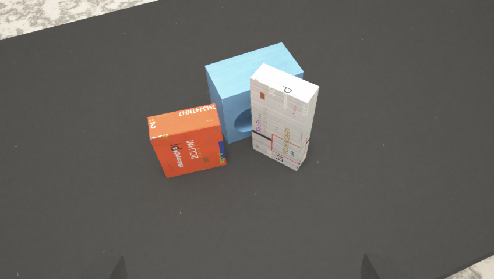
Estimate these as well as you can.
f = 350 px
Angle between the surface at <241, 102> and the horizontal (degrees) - 90°
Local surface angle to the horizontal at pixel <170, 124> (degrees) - 0°
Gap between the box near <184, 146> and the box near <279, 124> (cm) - 3.2 cm
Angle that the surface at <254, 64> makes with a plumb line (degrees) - 90°
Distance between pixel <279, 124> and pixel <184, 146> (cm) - 9.2 cm
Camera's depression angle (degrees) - 55°
